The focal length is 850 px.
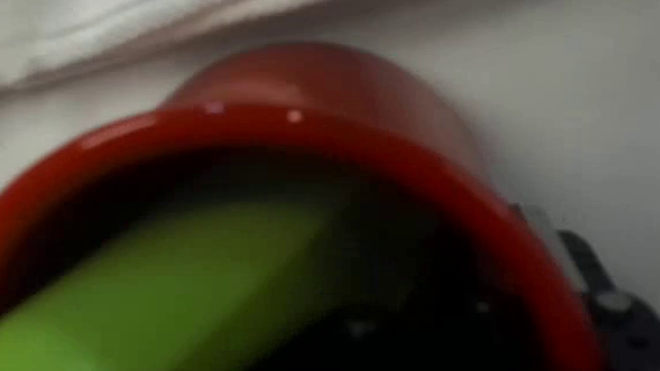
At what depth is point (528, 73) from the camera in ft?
0.582

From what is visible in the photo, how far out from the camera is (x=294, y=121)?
0.115 metres

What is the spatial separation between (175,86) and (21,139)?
4.3 centimetres

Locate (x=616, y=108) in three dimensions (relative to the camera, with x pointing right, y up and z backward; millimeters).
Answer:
(59, 16, -175)

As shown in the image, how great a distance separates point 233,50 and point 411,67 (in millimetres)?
40

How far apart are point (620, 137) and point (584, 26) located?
24 millimetres

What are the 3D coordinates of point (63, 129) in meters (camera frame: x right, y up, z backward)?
(-0.064, 0.013, -0.204)

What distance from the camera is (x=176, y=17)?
0.178 m

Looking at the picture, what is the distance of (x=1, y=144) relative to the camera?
20.9cm

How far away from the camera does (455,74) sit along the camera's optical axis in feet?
0.593

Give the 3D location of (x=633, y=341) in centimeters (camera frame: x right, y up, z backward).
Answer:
(4.3, -2.2, -12.0)

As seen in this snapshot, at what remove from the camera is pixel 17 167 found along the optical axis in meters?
0.209

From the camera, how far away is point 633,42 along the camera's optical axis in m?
0.171

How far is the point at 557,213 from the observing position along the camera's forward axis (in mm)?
183

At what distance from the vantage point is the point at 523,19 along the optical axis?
175 millimetres
